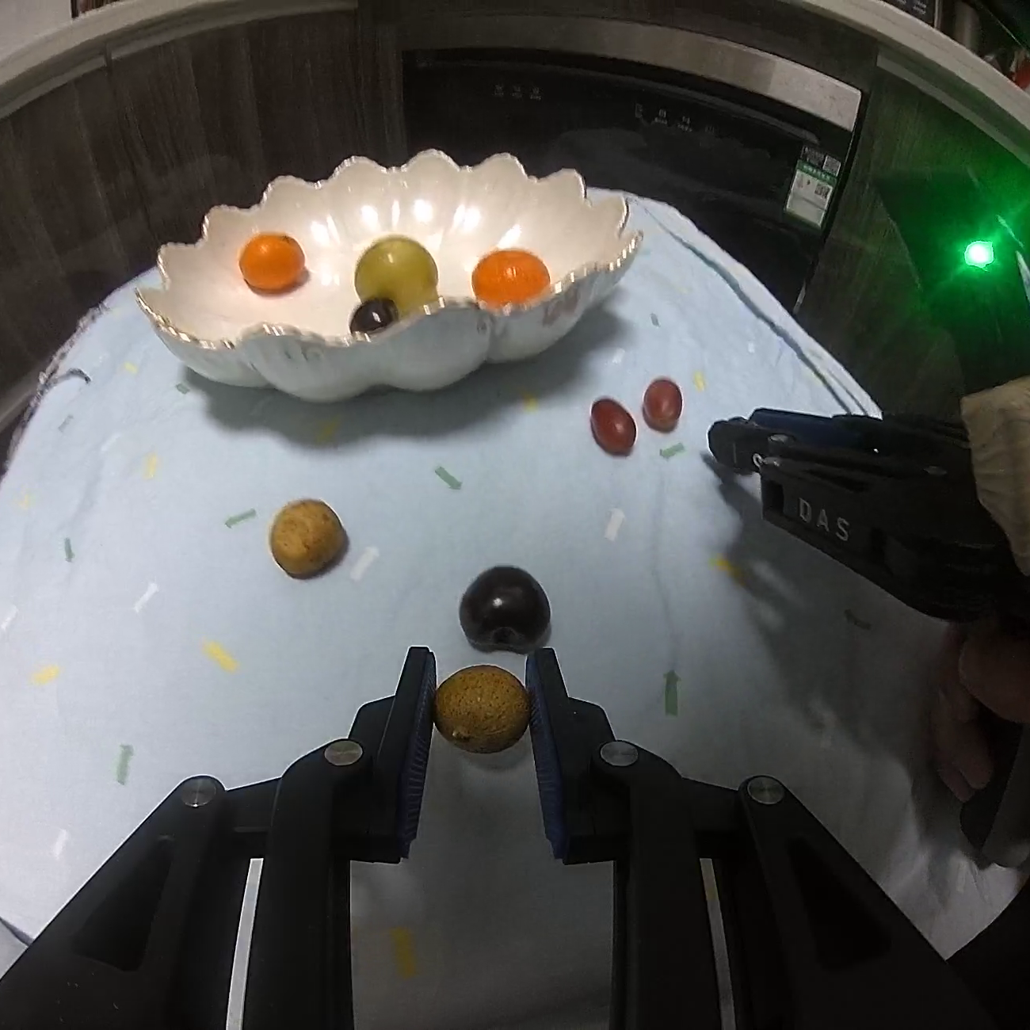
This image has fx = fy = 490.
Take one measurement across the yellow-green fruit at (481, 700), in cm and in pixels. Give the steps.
Physical span ≈ 2.0 cm
Edge pixels: (481, 665), (481, 753)
Apparent span = 753 - 665 = 88 px
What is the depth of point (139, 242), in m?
0.389
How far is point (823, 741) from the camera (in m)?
0.133
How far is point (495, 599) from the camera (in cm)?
14.7
